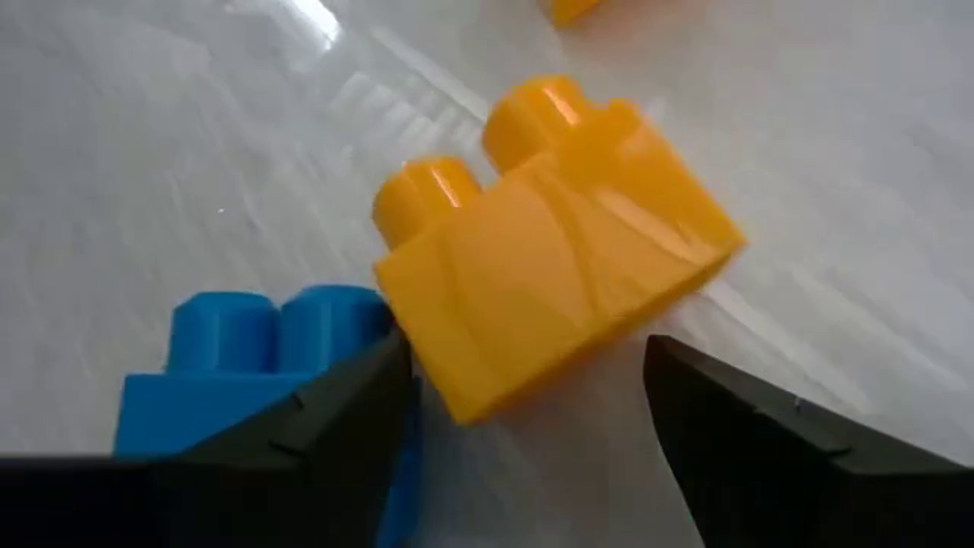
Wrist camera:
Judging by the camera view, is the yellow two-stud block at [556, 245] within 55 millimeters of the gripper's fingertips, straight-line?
yes
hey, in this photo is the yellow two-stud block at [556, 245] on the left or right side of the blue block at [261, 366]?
right
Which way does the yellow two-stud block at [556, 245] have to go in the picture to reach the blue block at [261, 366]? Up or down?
down
